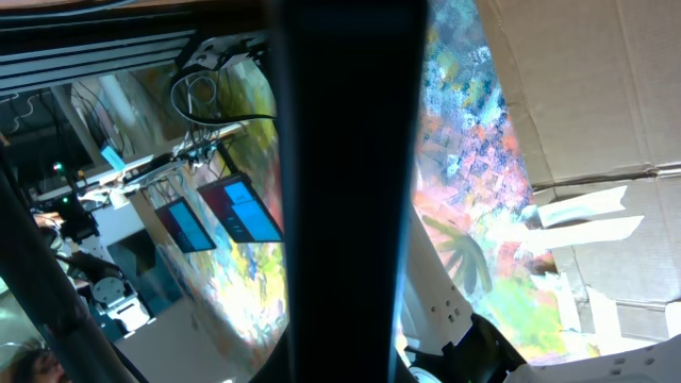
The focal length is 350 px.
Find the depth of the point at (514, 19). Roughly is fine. Approximately 68 cm.
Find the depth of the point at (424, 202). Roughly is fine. Approximately 108 cm.
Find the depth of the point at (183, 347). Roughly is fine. Approximately 353 cm.
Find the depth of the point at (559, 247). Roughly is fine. Approximately 82 cm.
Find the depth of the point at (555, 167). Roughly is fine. Approximately 75 cm.
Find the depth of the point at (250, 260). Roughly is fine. Approximately 207 cm.
